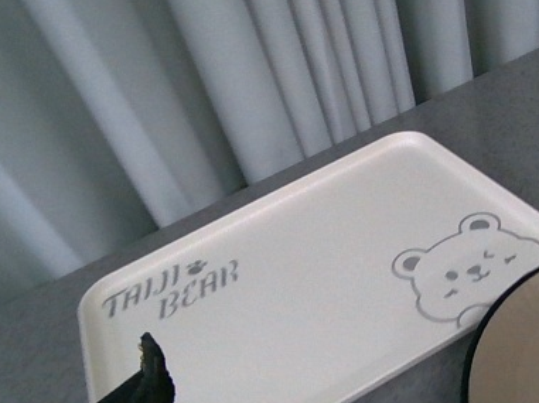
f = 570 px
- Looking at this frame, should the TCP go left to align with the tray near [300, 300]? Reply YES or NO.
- YES
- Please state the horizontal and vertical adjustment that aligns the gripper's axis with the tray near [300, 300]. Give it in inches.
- Go 2.0 inches left and 7.7 inches down.
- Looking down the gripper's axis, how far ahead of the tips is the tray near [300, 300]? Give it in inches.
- Around 12.5 inches forward.
